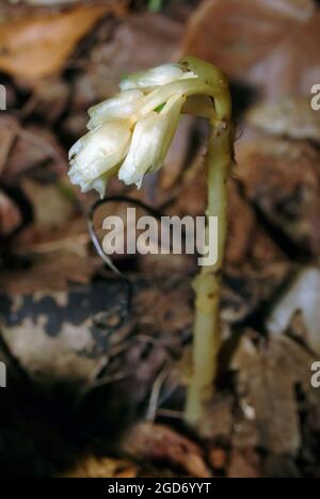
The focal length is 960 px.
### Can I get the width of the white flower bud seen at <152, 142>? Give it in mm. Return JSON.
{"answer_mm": 10}

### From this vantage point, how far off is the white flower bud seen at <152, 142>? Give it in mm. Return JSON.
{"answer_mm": 249}

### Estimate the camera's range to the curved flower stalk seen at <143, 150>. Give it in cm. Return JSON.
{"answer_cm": 25.1}

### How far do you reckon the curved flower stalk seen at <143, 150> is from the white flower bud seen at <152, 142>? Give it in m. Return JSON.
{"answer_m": 0.003}

